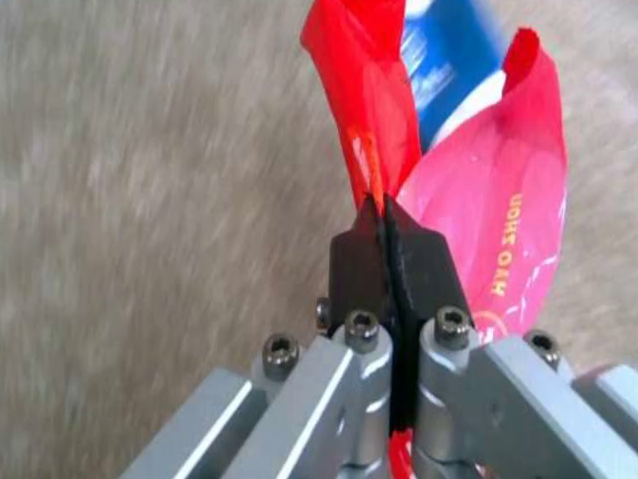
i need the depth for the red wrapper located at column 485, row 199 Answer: 14.6 cm
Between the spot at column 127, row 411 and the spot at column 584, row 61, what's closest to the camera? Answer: The spot at column 127, row 411
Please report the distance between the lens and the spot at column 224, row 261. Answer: 16.8 cm
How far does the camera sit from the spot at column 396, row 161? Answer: 14.7 cm
